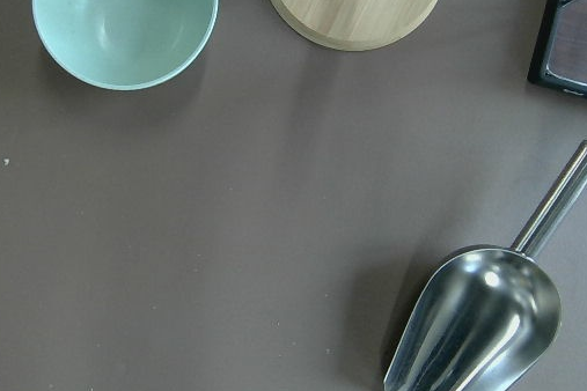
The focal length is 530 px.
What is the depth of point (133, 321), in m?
0.425
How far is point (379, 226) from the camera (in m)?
0.425
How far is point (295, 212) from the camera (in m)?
0.428
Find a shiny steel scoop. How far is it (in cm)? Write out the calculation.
Pixel: (471, 341)
Opposite edges: (467, 248), (557, 330)
Size in the image = √((557 − 467)² + (330 − 248)²) = 122 px
Actual size ≈ 8.6 cm
Depth = focal length × actual size / size in the image = 530 × 8.6 / 122 = 37.4 cm
